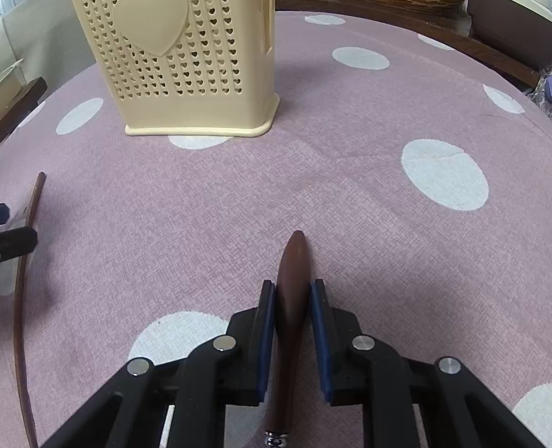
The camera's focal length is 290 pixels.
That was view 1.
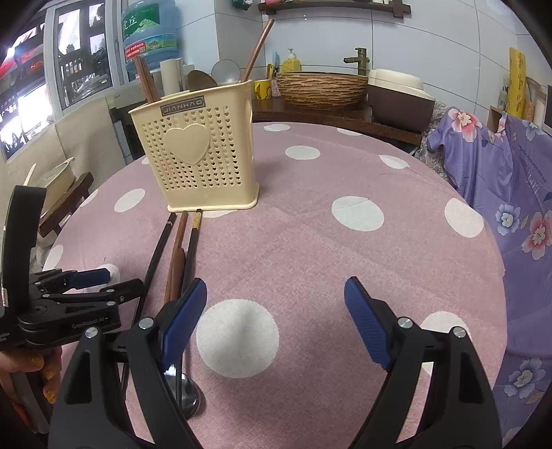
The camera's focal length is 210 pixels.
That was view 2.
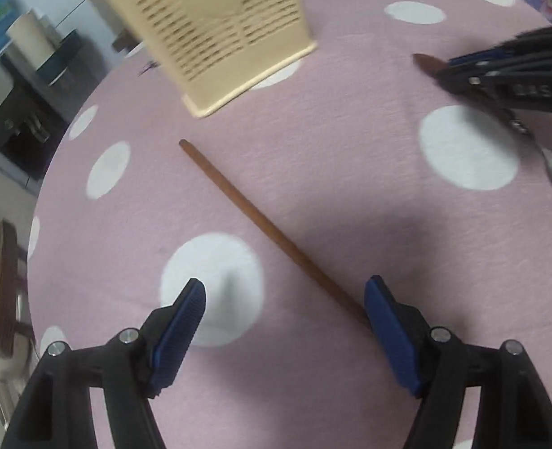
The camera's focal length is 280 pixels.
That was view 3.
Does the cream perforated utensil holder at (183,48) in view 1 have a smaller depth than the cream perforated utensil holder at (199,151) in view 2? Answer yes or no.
Yes.

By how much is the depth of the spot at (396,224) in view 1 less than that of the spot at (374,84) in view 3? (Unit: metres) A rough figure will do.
0.03 meters.

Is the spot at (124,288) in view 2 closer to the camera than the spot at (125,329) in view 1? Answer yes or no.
No.

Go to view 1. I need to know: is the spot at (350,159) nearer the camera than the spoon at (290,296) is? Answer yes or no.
No.

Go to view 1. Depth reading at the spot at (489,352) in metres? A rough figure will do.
Around 0.10 meters.

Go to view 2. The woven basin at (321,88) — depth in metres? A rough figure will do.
Around 0.60 meters.

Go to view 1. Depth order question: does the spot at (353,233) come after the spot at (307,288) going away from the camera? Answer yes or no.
Yes.

